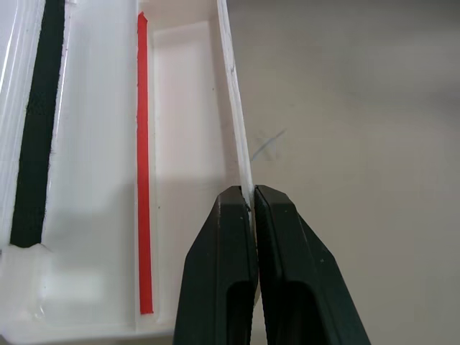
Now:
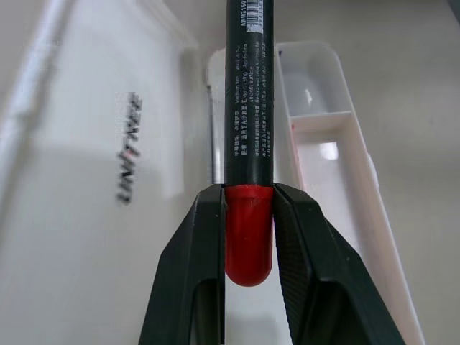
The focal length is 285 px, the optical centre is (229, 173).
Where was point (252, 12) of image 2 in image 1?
out of view
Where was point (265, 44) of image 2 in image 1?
out of view
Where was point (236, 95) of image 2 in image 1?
out of view
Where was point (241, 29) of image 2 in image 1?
out of view
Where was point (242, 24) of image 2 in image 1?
out of view
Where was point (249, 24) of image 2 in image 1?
out of view
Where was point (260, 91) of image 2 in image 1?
out of view
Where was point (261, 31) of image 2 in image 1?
out of view
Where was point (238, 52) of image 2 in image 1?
out of view
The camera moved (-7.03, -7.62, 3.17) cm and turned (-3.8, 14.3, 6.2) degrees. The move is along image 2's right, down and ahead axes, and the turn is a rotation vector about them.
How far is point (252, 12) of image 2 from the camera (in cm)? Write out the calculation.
Same point in image 1: out of view, so can't triangulate
Depth ≈ 9.9 cm
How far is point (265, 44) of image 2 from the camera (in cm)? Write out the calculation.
Same point in image 1: out of view, so can't triangulate
Depth ≈ 9.9 cm
